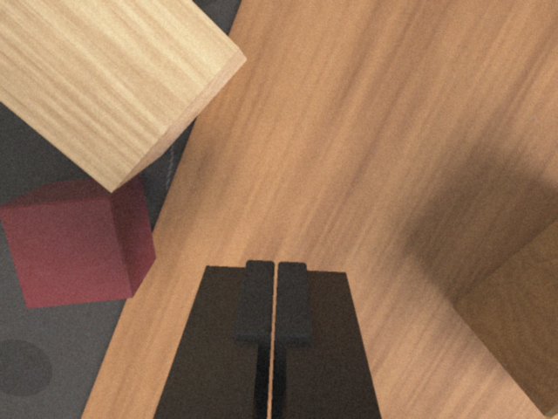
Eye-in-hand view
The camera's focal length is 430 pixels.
Depth to the spot at pixel [105, 403], please.
155 mm
Is the block at [112, 76] or is the spot at pixel [28, 138] the farther one from the camera?
The spot at pixel [28, 138]
Need depth of the cube at [79, 242] from the camera.
108 mm
For the spot at pixel [422, 395] and the spot at pixel [477, 316], whose distance to the camera is larger?
The spot at pixel [422, 395]
The spot at pixel [249, 151] — depth?
131 mm
what depth is the spot at pixel [185, 243] at
139 mm
distance the spot at pixel [28, 138] and the cube at [79, 242]
43 mm
